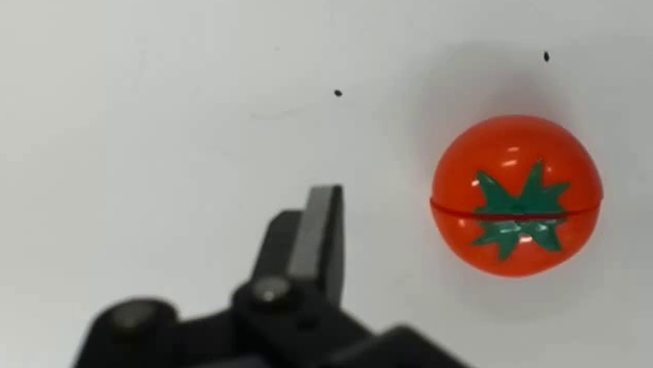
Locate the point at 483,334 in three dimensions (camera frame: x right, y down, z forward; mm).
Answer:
(67, 64, 323)

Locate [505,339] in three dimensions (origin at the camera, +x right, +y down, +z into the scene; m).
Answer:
(0.076, 0.066, 0.322)

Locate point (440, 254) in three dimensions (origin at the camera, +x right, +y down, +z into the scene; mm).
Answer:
(47, 29, 315)

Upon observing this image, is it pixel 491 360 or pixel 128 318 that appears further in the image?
pixel 491 360

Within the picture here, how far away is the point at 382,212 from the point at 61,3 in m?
0.15

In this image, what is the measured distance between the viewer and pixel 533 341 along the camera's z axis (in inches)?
12.60

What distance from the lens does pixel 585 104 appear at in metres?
0.28

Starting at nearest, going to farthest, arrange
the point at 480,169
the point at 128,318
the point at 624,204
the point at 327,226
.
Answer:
the point at 128,318 < the point at 327,226 < the point at 480,169 < the point at 624,204

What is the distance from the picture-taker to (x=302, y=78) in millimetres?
302

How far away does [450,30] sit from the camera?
286 mm

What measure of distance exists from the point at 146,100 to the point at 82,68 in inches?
1.12

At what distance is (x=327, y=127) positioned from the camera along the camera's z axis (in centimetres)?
30.6

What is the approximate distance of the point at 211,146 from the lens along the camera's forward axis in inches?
12.47

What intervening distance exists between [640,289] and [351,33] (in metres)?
0.16

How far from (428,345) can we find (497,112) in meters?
0.21

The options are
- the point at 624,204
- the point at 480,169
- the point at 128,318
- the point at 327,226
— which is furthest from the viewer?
the point at 624,204

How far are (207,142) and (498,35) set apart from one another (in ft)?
0.41

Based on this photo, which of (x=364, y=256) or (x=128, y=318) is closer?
(x=128, y=318)

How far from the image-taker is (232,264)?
332mm

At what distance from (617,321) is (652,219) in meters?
0.05

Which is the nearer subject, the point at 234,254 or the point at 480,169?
the point at 480,169

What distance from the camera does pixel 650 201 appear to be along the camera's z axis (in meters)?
0.29

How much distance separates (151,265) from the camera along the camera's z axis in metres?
0.34
